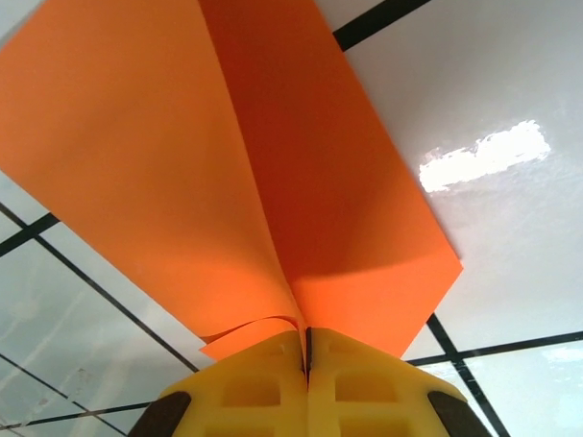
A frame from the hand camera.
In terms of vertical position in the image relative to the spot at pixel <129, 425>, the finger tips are further up.
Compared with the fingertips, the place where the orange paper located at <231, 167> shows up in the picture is higher.
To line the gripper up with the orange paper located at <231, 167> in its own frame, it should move 0.7 inches to the left and 1.6 inches up.
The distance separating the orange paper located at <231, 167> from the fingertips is 1.9 inches.
